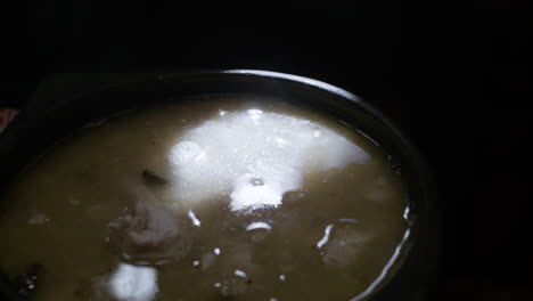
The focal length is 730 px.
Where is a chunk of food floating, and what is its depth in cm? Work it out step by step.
Pixel: (149, 235)
Edges: (109, 225), (189, 245)
Apparent span = √((189 - 109)² + (245 - 225)²) = 82 px
True span ≈ 4.0 cm
Distance = focal length · true span / apparent span = 730 · 4.0 / 82 = 35.6 cm
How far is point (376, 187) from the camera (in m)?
0.397
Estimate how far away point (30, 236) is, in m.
0.366
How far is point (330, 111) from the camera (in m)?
0.446
